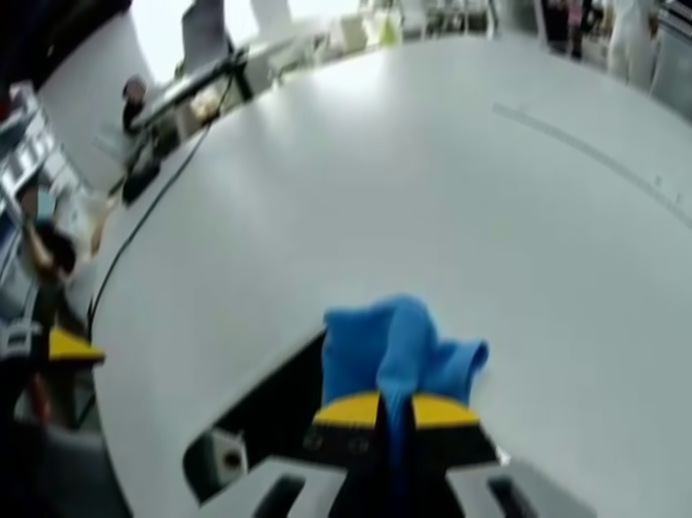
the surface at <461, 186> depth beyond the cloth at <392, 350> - 9 cm
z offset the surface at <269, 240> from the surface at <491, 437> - 12 cm
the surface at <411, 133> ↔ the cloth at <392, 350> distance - 24 cm
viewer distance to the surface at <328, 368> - 13 cm
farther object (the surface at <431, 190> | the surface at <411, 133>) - The surface at <411, 133>
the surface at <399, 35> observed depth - 269 cm
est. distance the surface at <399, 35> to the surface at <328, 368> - 396 cm
